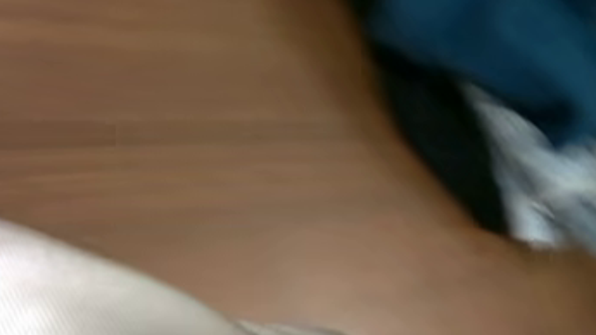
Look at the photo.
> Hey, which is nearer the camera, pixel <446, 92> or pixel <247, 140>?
pixel <247, 140>
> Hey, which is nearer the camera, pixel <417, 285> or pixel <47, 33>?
pixel <47, 33>
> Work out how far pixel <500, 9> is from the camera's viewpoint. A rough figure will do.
31 centimetres
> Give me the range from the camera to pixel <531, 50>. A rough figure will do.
31 centimetres
